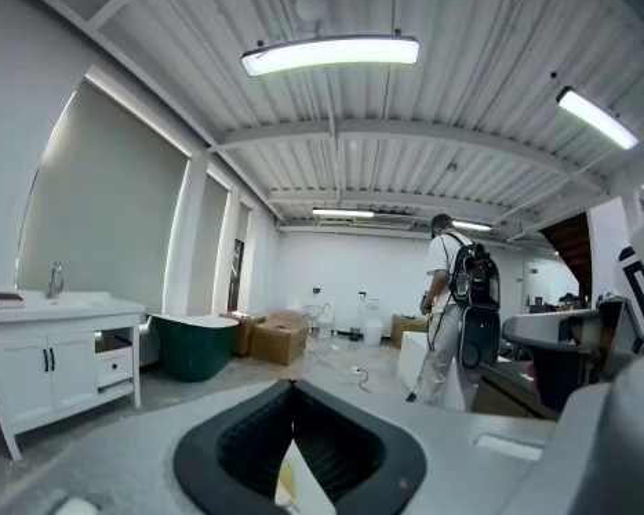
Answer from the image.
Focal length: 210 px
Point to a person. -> (457, 332)
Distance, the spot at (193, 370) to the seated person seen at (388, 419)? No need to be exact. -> No seated person in view, so I can't say.
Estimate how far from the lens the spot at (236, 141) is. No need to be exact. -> 7 feet.
